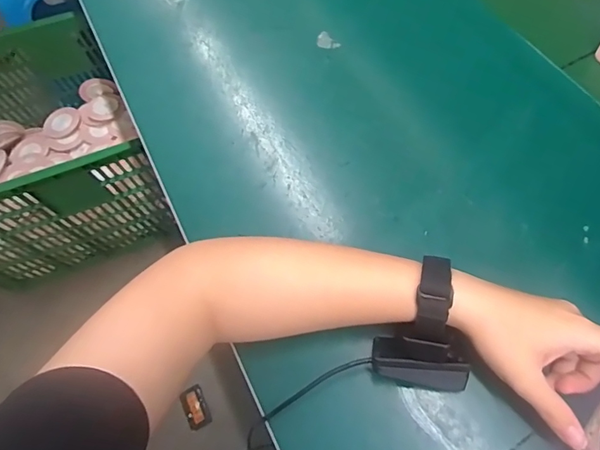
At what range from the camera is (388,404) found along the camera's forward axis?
0.353 metres

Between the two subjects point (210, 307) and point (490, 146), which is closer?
point (210, 307)

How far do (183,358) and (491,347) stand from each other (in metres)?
0.210

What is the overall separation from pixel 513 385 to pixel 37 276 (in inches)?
48.86

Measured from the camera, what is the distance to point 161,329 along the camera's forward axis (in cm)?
30.8

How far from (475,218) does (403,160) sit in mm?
93

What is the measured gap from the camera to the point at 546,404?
0.290 metres

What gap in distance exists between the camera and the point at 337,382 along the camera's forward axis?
0.365 m

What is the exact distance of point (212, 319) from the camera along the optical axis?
332 millimetres

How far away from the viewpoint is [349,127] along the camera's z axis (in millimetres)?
462

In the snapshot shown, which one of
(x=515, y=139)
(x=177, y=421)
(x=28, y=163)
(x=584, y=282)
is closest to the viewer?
(x=584, y=282)

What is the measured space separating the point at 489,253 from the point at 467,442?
15.0 centimetres

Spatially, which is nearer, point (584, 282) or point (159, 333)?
point (159, 333)

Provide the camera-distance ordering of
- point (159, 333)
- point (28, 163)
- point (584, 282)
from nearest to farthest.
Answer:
point (159, 333)
point (584, 282)
point (28, 163)

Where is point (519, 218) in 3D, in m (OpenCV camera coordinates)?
(0.206, -0.006, 0.386)

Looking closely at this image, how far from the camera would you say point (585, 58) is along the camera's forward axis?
466mm

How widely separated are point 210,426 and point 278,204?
2.676 ft

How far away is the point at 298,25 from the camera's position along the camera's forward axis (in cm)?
53.7

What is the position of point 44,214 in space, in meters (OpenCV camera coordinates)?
(-0.548, -0.032, 1.054)

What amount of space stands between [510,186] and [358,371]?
0.223m

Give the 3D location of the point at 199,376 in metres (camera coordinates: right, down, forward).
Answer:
(-0.222, 0.348, 1.126)

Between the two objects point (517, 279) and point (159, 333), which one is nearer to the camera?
point (159, 333)

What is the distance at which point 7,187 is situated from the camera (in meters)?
0.918
